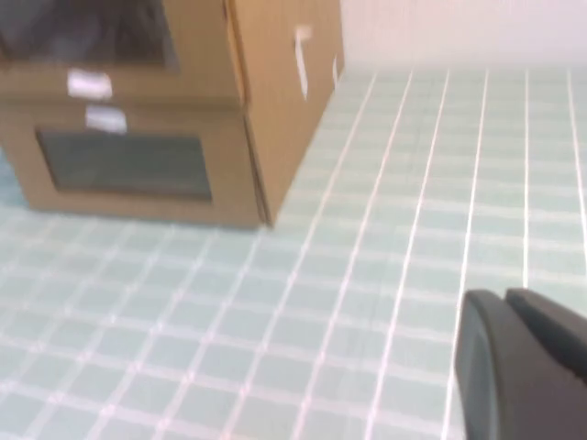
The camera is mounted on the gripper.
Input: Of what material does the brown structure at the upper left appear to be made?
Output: Apparently cardboard
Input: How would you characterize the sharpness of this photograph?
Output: Soft and somewhat blurry
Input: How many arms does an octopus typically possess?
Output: An octopus typically possesses eight arms.
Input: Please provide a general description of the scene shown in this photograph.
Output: A brown, box-like structure with dark rectangular openings stands at the upper left on a pale green surface marked with a grid of light lines. A pale wall is visible in the background. Dark gripper fingers extend into view at the lower right.
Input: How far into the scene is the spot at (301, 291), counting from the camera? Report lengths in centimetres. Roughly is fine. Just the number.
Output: 51
